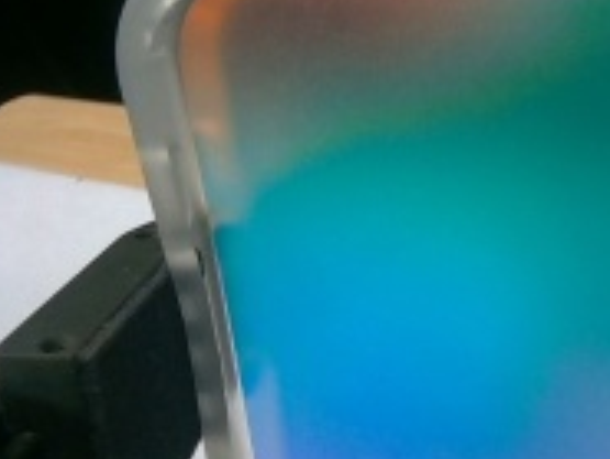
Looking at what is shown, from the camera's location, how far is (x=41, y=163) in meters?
0.597

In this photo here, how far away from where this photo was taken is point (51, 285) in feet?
1.493

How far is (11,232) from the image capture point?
0.507 m

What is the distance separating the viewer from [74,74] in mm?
1572

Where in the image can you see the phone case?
(522,351)
